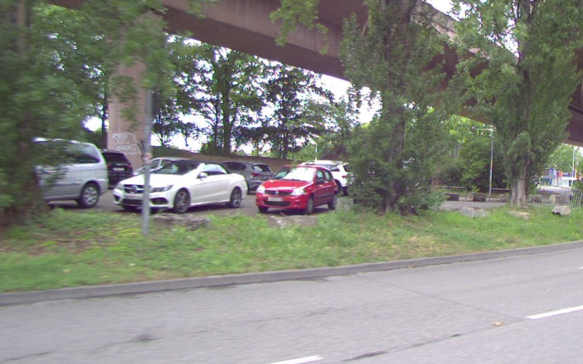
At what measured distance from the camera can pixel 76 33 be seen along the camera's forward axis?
886cm

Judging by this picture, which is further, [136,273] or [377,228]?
[377,228]

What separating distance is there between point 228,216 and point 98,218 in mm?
2735

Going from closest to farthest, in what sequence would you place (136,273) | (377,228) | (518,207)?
(136,273)
(377,228)
(518,207)

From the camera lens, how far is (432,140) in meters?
13.8

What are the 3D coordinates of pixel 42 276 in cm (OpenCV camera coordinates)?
(-324, 120, 738)

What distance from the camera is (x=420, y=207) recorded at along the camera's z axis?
50.3ft

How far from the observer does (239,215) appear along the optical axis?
1252cm

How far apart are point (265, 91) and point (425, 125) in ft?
79.3

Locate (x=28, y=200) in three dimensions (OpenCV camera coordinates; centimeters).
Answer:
(-479, 33, 1039)

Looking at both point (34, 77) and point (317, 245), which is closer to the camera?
point (34, 77)

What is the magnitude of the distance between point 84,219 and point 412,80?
7718 millimetres

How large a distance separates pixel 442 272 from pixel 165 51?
5.75 metres

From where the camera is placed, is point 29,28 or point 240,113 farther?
point 240,113

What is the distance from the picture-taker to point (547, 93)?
19453mm

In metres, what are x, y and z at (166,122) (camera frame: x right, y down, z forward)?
(-8.46, -3.93, 37.73)

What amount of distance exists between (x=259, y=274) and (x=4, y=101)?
15.8ft

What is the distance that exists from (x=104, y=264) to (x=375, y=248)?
16.2 ft

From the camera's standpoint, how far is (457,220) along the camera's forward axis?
14059 mm

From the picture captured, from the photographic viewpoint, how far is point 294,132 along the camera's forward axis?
38965 mm

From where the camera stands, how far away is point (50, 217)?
10.2 meters

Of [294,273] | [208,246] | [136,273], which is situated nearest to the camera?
[136,273]

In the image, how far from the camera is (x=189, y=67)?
1451 inches
